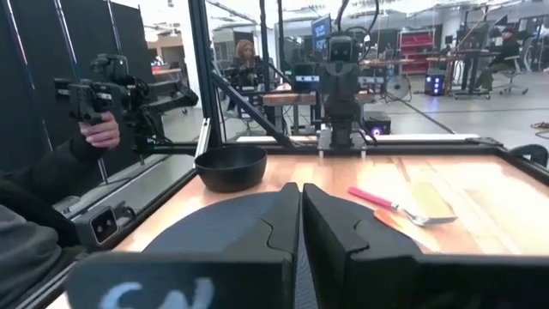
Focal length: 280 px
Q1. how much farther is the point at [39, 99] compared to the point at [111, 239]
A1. 108.8 cm

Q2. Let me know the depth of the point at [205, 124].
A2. 75.0 cm

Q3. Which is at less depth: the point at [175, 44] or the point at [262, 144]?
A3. the point at [262, 144]

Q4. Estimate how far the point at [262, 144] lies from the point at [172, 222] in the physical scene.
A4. 35.9 cm

